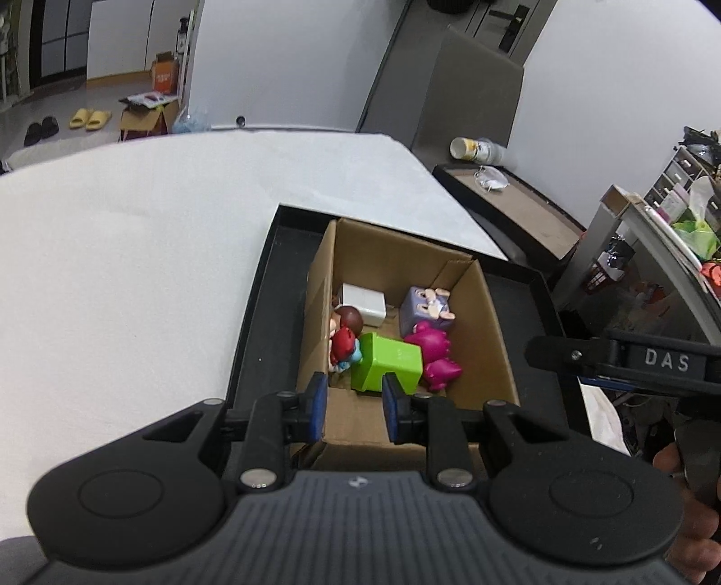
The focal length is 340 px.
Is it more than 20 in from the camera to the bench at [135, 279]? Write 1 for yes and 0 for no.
0
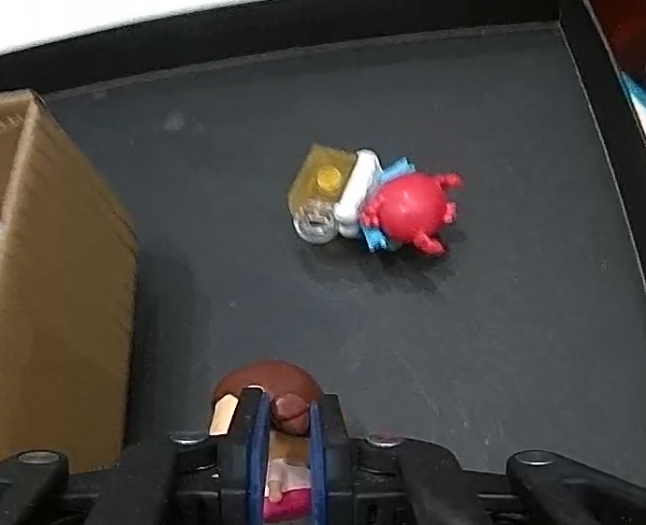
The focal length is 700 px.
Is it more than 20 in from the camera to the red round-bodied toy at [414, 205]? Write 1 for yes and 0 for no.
0
